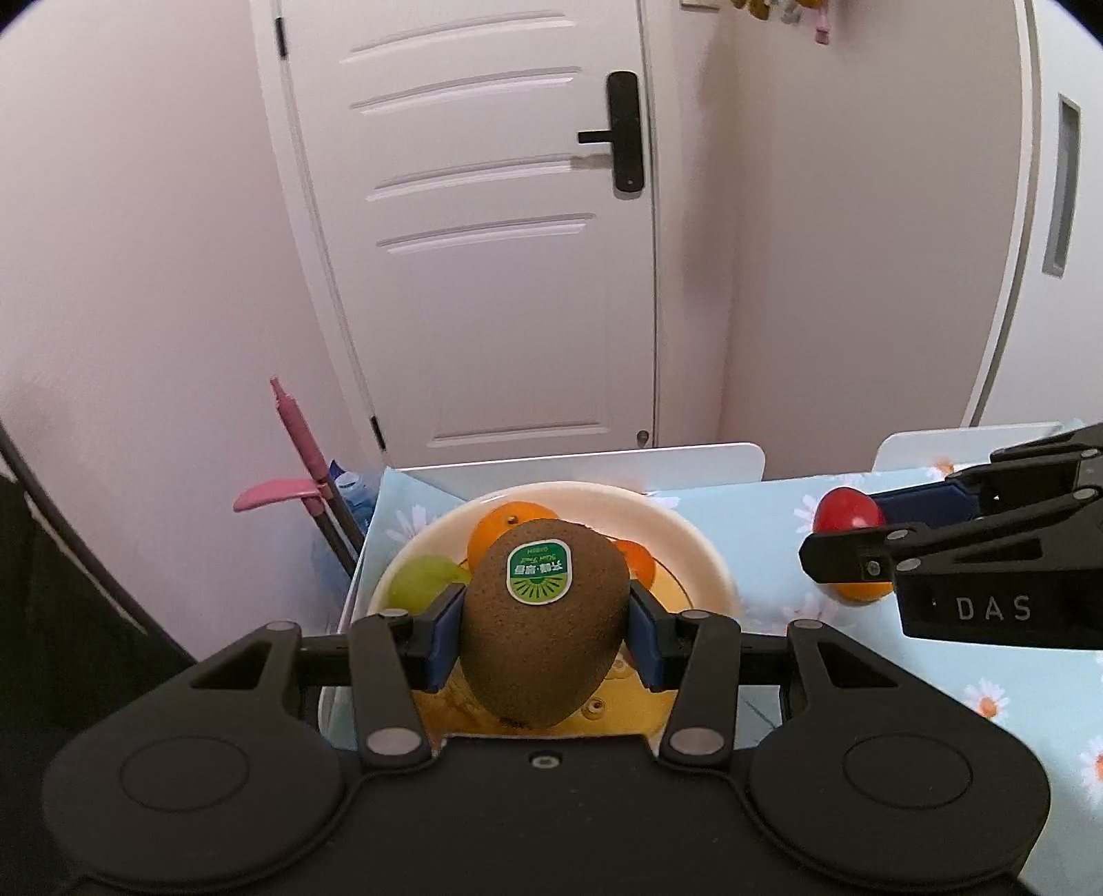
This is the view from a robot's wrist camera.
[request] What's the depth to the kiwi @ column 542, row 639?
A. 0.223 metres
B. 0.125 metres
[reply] B. 0.125 metres
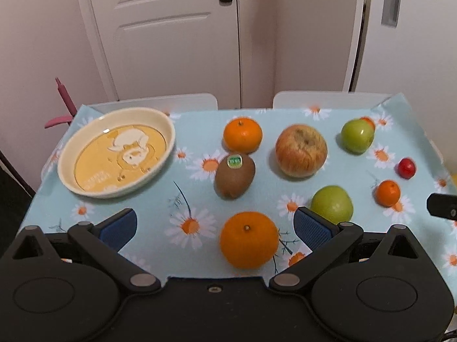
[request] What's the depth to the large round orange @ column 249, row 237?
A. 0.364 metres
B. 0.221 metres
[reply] B. 0.221 metres
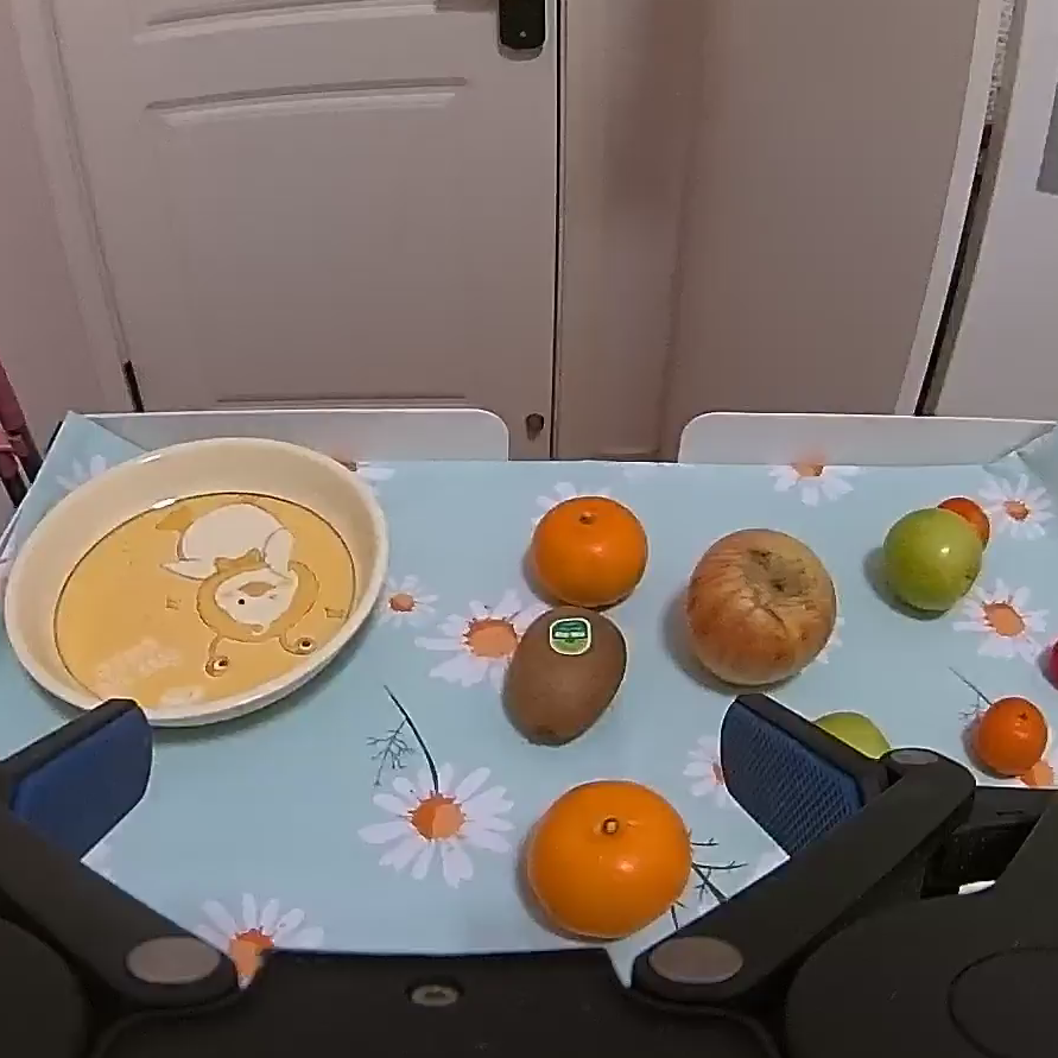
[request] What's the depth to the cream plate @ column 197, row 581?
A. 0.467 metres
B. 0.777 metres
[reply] A. 0.467 metres
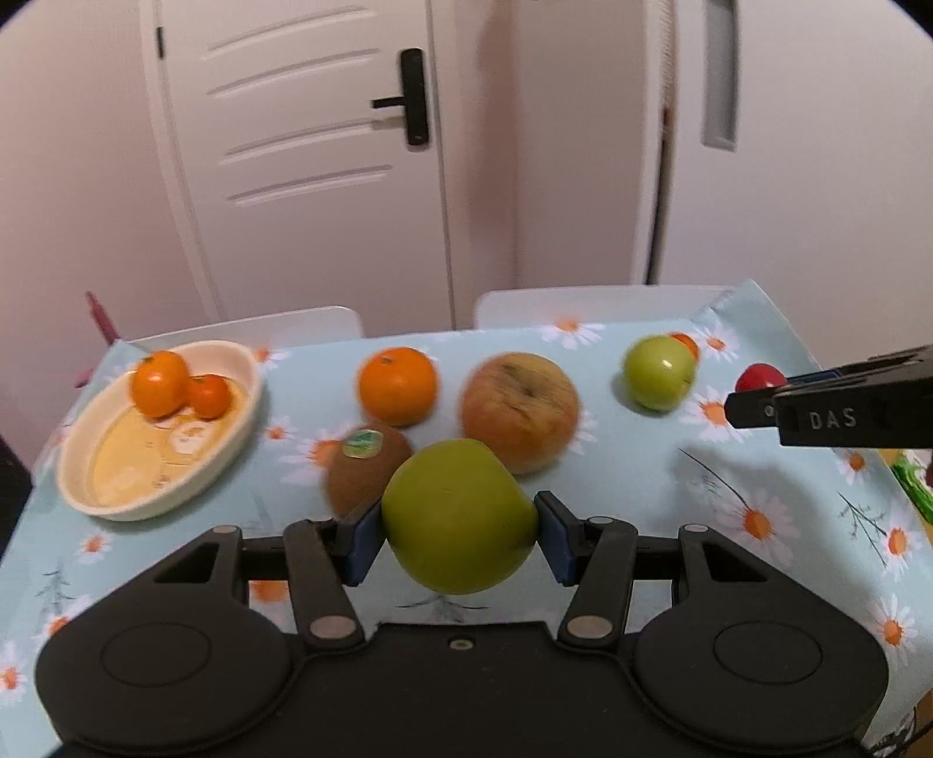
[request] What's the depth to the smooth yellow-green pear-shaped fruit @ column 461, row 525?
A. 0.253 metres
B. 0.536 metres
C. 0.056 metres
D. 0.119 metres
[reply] D. 0.119 metres
